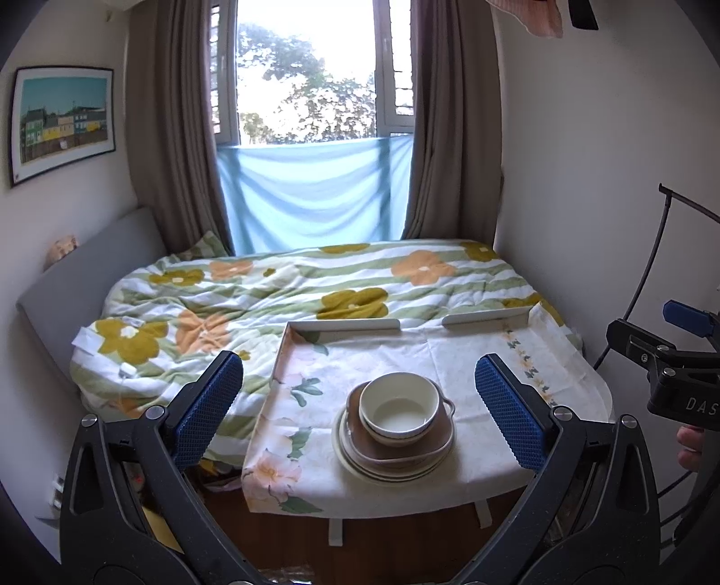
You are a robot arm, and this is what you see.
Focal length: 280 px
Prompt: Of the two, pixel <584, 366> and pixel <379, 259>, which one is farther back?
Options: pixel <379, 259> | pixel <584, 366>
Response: pixel <379, 259>

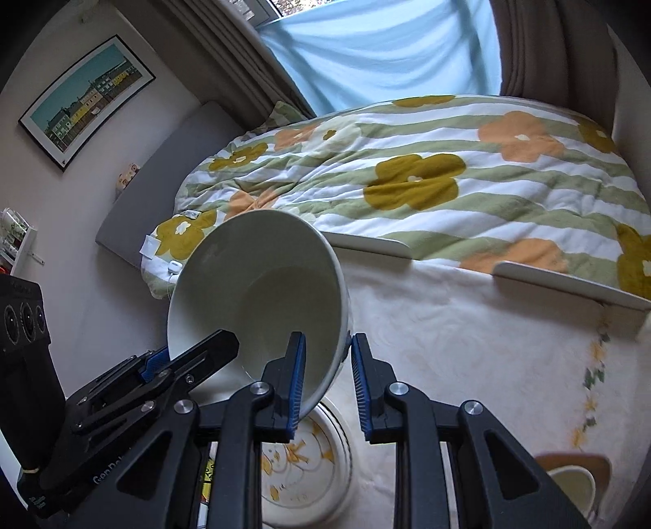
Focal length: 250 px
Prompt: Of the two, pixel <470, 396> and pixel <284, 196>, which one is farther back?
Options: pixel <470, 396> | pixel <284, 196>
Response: pixel <284, 196>

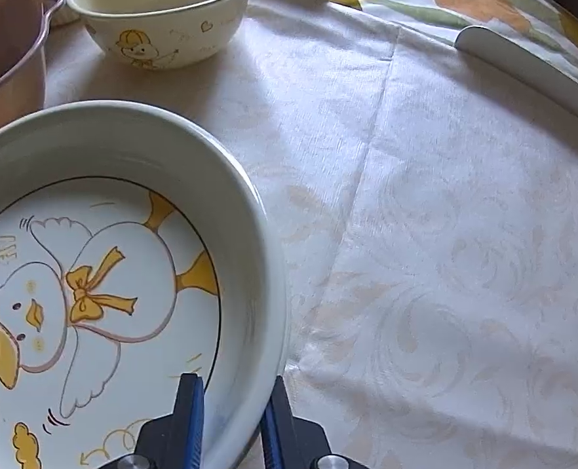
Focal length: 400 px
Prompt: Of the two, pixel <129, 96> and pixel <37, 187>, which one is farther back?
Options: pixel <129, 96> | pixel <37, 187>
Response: pixel <129, 96>

